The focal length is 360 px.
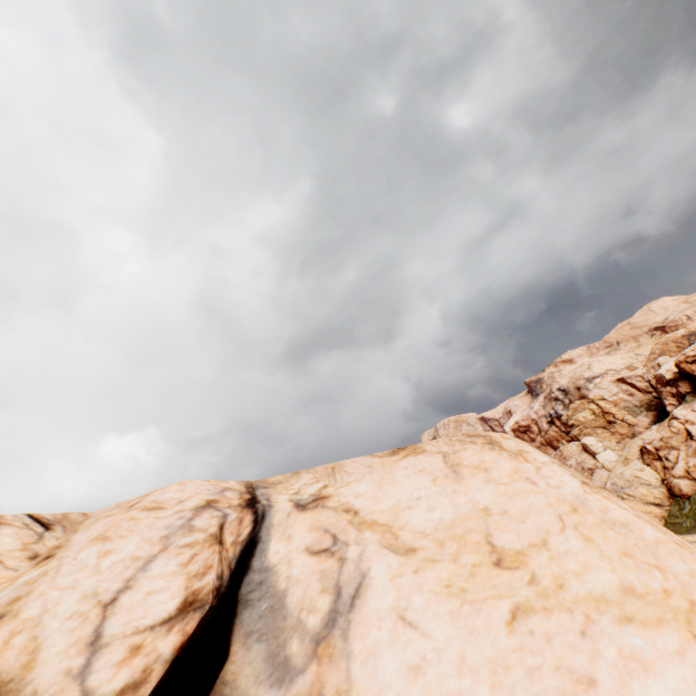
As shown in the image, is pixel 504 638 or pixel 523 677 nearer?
pixel 523 677

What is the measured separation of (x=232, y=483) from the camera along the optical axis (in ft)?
22.8

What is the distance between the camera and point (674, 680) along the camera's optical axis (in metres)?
4.04

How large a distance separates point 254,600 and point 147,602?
59.9 inches

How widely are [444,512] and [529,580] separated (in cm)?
158

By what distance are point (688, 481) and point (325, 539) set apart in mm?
39111

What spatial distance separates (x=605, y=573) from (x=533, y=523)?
112 cm

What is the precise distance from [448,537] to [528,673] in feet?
6.23

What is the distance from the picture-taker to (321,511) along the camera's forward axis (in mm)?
6437

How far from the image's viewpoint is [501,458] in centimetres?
827

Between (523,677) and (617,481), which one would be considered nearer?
(523,677)

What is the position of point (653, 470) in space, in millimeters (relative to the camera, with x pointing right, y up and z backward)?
(29784, -12039, -34935)

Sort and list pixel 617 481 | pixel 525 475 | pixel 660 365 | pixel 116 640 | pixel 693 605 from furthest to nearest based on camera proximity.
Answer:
pixel 660 365 > pixel 617 481 > pixel 525 475 > pixel 693 605 > pixel 116 640

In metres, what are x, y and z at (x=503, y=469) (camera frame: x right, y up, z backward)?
(3.42, -2.69, -7.84)

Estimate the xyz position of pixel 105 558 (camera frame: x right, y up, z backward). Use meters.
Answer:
(-3.06, -2.66, -4.44)

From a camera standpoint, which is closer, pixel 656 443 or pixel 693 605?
pixel 693 605

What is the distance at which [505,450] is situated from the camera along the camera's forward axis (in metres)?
8.68

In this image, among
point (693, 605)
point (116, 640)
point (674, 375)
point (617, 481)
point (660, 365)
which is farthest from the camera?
point (660, 365)

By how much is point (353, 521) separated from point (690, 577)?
16.3 feet

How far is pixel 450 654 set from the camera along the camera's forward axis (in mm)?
4345

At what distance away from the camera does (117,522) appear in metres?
4.94

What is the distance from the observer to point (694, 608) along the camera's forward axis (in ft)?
15.5

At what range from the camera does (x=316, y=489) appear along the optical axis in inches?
279
